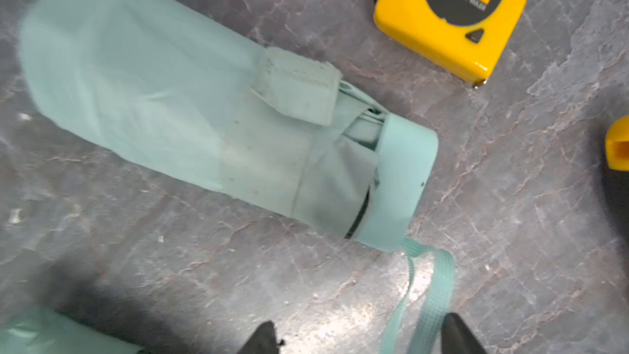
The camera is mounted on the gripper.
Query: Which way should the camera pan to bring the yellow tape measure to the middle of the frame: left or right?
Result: right
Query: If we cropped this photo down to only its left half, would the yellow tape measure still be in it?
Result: no
